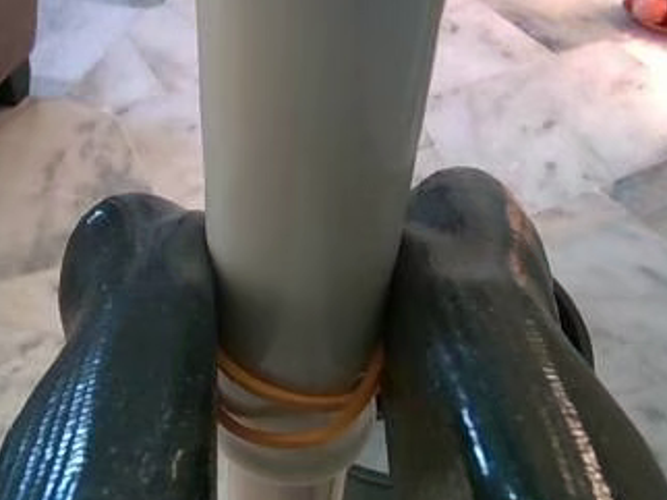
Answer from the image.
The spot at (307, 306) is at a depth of 85 mm.
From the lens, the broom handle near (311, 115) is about 70 mm away.
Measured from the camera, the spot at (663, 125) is 1360 mm away.
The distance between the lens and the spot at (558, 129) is 1343 mm.
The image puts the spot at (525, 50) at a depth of 1508 mm.
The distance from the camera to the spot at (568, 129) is 1344 mm.
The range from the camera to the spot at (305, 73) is 67 mm.
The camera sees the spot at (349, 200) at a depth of 77 mm.
